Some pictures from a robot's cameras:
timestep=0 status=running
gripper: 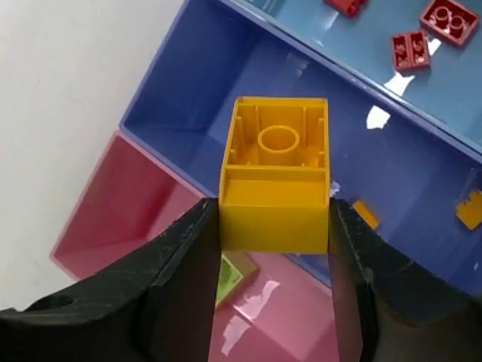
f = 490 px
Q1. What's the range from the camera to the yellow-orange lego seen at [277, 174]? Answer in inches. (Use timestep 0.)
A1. 5.7

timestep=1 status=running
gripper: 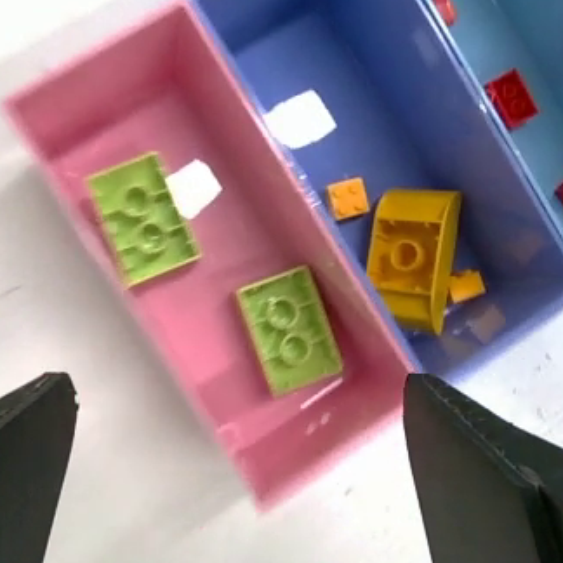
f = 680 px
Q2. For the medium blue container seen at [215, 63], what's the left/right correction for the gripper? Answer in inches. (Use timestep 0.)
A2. left by 1.3

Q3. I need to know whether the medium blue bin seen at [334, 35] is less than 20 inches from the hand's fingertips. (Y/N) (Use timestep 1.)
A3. Y.

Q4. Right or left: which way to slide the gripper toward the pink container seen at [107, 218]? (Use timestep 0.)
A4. left

